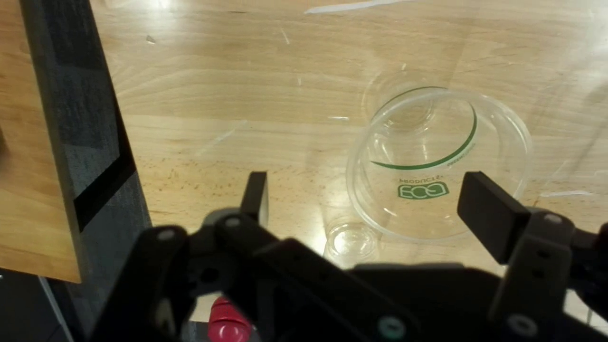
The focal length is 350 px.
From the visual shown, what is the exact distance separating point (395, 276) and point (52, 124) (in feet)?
1.926

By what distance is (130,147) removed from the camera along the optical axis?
32.5 centimetres

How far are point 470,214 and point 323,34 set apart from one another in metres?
0.169

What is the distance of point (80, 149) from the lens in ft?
4.616

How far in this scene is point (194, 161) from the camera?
32.7 centimetres

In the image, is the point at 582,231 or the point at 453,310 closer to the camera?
the point at 453,310

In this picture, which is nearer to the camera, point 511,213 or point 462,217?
point 511,213

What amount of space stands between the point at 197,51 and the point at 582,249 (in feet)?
0.866

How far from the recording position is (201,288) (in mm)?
114

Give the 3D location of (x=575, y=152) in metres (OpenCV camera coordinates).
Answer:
(0.222, -0.016, 0.287)

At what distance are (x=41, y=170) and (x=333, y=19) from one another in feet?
1.752

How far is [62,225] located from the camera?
23.87 inches

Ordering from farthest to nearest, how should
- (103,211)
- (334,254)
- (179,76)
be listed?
(103,211) > (334,254) > (179,76)

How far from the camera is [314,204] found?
0.341 m

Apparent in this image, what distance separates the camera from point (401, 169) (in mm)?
311

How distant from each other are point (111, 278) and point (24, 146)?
1.562 meters

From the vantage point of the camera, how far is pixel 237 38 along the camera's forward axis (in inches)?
10.37

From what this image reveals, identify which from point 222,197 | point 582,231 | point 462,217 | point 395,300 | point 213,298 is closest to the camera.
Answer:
point 395,300

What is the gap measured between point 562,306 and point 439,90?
0.219 metres

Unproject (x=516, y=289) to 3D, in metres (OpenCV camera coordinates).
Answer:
(0.046, 0.026, 0.076)

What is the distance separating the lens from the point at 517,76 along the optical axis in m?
0.259

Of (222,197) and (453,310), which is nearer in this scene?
(453,310)

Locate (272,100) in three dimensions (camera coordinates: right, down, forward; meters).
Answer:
(-0.027, -0.059, 0.288)
